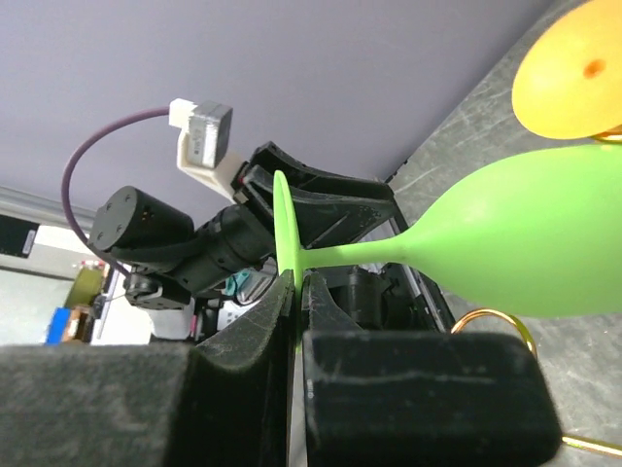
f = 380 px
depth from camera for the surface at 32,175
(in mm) 616 millimetres.
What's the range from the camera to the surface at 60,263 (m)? 3.190 metres.
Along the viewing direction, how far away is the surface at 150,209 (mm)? 299 millimetres.
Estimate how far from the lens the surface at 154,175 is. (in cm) 66.1 centimetres.
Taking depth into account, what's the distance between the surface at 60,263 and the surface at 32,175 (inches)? 122.4 inches.
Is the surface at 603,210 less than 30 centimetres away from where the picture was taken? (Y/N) Y.
